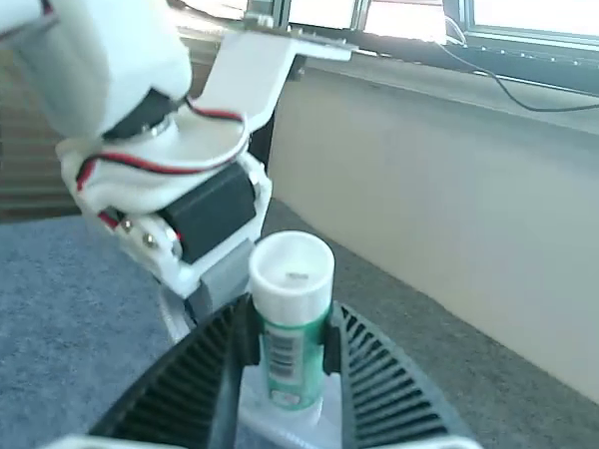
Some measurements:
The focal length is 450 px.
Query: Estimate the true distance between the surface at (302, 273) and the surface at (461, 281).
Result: They're about 0.443 metres apart.
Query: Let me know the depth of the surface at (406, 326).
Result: Approximately 0.489 metres.
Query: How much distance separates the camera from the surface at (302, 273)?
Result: I'd say 0.111 metres.
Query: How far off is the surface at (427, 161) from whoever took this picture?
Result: It's about 0.515 metres away.
